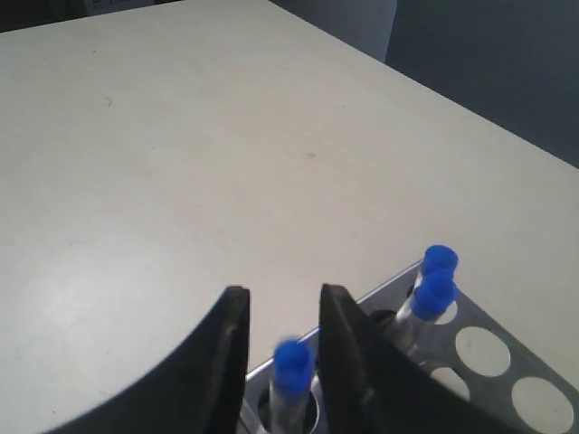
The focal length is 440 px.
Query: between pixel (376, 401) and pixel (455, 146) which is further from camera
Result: pixel (455, 146)
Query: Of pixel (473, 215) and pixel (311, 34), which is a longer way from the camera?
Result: pixel (311, 34)
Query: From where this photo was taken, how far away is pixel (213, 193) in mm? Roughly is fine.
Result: ~359 mm
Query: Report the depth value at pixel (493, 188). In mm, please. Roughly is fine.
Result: ~386 mm
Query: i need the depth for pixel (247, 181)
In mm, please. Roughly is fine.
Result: ~372 mm
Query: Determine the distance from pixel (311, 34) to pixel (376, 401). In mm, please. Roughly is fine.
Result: ~593 mm
